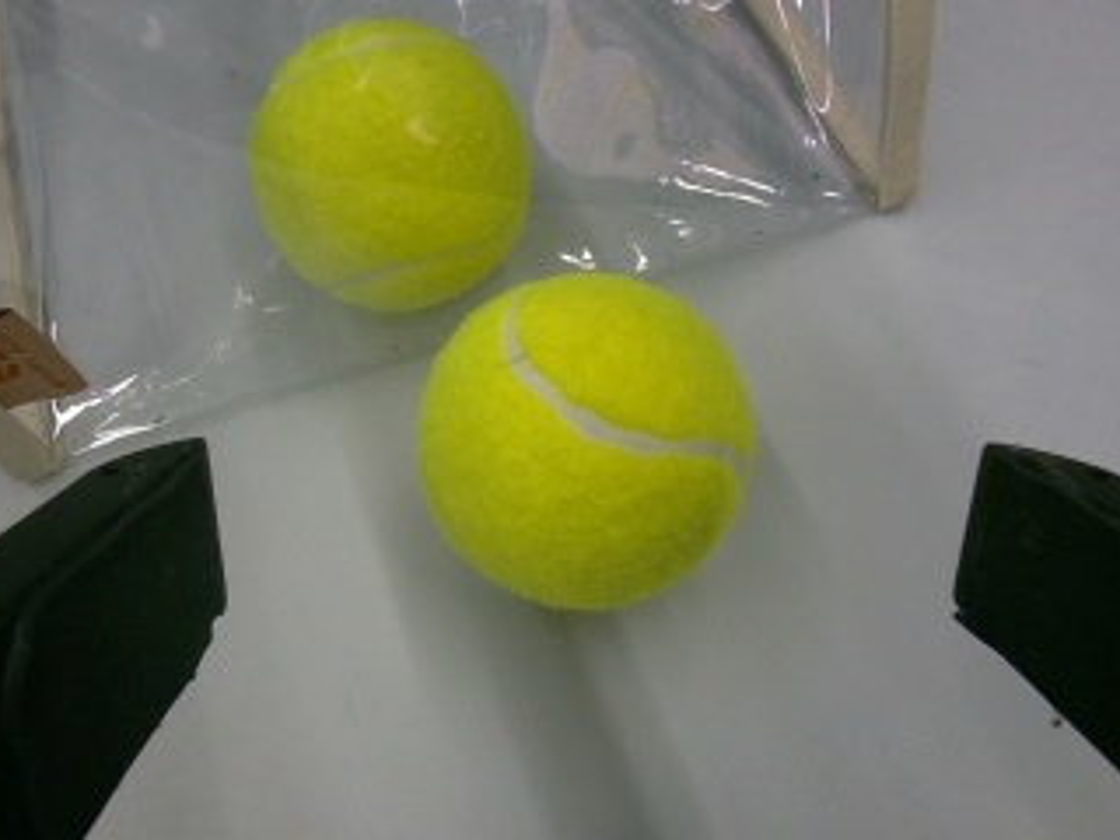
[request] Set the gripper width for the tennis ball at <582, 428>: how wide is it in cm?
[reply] Close to 6.0 cm.
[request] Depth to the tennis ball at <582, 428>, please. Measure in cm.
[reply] It's 12.4 cm away.
